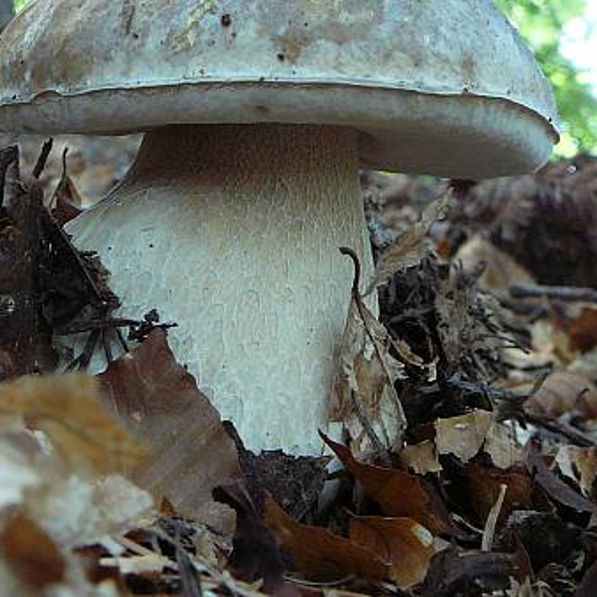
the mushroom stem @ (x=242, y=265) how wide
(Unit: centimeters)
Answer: Maybe 6.3 centimeters.
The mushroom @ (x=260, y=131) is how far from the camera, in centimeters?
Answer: Its depth is about 35.8 centimeters.
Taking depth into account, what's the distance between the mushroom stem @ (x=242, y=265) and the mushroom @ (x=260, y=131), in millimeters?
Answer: approx 34 millimeters
